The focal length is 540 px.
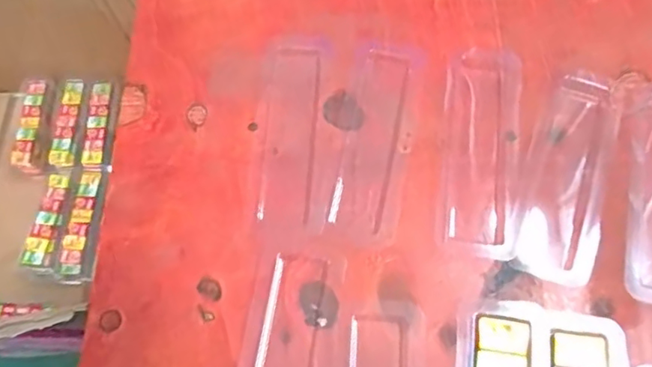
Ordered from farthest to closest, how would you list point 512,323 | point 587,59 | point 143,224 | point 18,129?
point 18,129
point 587,59
point 143,224
point 512,323

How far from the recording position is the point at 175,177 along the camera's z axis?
33.1cm

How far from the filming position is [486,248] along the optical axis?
30.4 cm

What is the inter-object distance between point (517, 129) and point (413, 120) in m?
0.065

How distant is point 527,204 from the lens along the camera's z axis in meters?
0.316

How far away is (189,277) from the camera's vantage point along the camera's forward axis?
0.305 metres

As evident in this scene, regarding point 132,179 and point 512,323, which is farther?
point 132,179

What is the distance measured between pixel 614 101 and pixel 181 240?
0.282 meters

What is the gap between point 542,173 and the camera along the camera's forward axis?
1.067 feet

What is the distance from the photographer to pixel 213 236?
314mm

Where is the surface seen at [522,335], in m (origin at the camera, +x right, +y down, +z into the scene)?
(0.103, 0.080, 0.281)

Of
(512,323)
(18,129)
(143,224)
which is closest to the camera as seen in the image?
(512,323)

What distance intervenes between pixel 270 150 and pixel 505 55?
0.168 meters

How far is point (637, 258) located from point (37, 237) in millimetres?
644

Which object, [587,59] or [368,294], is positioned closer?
[368,294]

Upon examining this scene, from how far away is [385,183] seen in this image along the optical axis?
1.053 feet

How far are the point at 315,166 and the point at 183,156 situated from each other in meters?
0.083

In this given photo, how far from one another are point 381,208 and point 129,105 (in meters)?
0.176

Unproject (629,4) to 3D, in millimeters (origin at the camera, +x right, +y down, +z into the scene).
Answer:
(212, -125, 374)

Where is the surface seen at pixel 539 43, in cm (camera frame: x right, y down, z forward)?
(14.4, -9.5, 36.1)

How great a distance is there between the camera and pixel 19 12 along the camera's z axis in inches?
25.25

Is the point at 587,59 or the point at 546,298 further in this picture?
the point at 587,59

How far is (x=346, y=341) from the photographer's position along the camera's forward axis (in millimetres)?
289
